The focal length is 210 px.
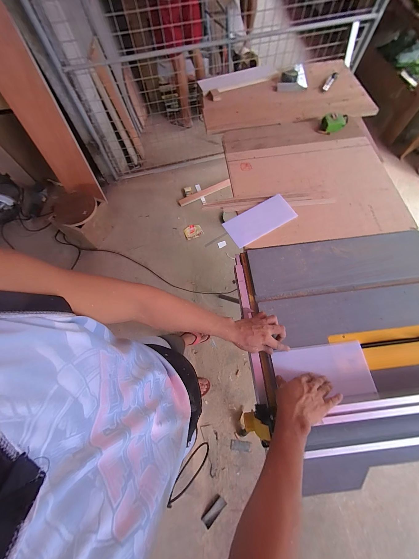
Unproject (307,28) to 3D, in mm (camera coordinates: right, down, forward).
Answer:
(557, -1428, 1211)

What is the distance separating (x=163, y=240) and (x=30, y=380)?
5.132ft

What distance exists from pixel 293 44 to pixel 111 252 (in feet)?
5.677

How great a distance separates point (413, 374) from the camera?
0.530 meters

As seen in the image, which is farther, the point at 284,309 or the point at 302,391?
the point at 284,309

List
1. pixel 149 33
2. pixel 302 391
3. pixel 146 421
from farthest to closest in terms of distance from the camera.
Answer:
pixel 149 33 > pixel 302 391 > pixel 146 421

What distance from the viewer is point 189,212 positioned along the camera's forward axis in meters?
1.789

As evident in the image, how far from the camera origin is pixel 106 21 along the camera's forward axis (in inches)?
39.99

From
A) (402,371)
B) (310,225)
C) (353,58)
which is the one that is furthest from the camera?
(353,58)

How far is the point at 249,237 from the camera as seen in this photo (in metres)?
0.689

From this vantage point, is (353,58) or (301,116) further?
(353,58)

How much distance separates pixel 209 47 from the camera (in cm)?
121.5

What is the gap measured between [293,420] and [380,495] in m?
1.398

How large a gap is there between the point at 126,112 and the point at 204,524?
2.403 metres

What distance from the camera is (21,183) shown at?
170.5 centimetres

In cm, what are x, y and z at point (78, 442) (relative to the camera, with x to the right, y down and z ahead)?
(-12.0, 15.0, 19.5)

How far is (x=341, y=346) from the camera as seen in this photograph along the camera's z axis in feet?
1.831

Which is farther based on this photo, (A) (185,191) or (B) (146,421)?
(A) (185,191)

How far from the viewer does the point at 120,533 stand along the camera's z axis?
0.184m

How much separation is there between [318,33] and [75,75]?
1403 mm

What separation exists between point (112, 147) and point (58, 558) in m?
1.867

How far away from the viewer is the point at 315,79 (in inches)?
39.50

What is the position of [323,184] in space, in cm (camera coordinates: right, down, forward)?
(41.0, -34.2, 76.3)
